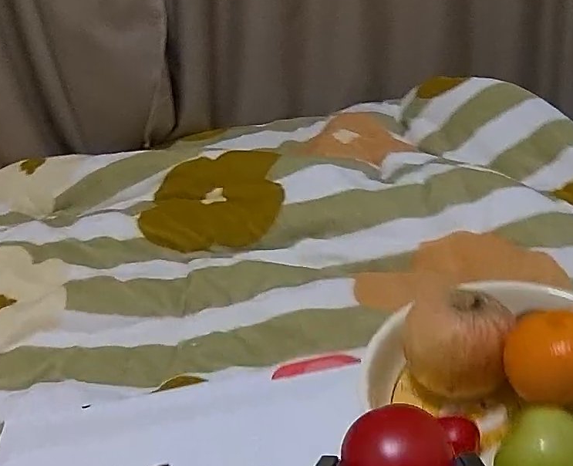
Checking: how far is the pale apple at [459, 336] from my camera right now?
31.7 cm
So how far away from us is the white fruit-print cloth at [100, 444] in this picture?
36.8 cm
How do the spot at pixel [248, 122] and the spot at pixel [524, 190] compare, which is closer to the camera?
the spot at pixel [524, 190]
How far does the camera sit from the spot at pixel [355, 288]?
76.1 cm
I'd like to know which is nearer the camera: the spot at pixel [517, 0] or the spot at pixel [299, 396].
the spot at pixel [299, 396]
